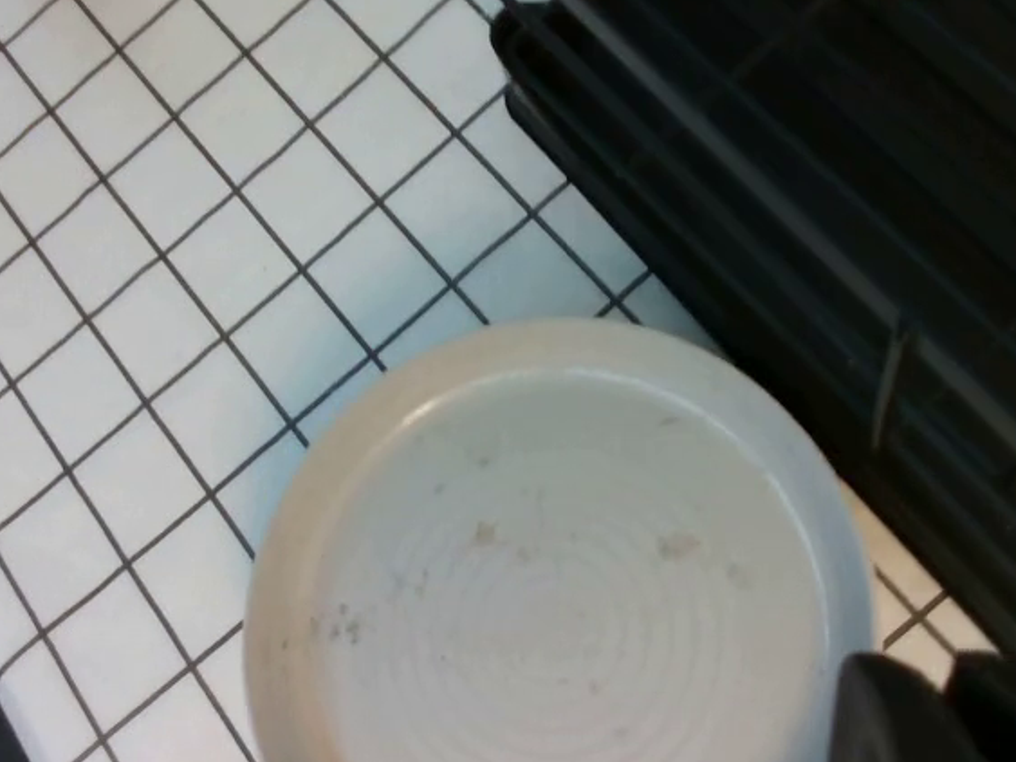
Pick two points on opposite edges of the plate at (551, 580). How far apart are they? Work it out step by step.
True span ≈ 19.8 cm
Opposite edges: (251, 585), (868, 585)
Span in pixels = 868 - 251 = 617 px
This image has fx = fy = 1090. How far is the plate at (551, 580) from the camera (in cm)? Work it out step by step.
Depth = focal length × true span / span in pixels = 1090 × 19.8 / 617 = 35.0 cm
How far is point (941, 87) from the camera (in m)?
0.393
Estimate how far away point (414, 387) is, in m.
0.381
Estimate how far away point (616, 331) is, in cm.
36.9
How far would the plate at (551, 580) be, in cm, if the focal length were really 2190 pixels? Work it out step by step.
Depth = focal length × true span / span in pixels = 2190 × 19.8 / 617 = 70.3 cm
